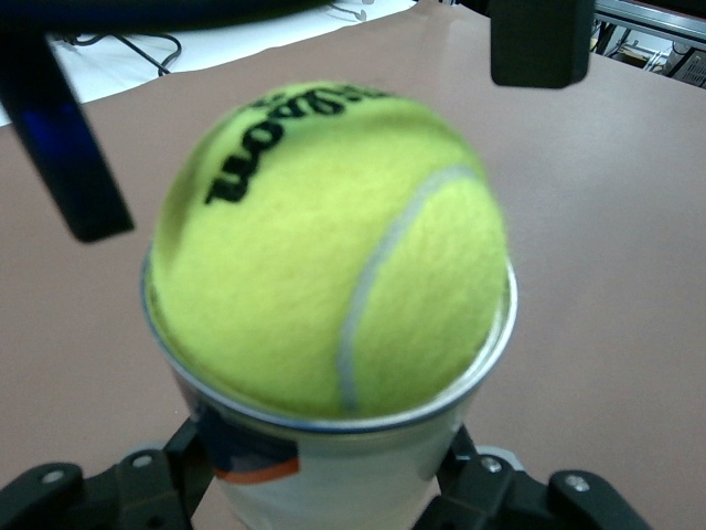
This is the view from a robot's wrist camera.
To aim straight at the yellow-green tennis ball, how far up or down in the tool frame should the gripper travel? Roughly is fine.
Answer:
Up by 7 cm.
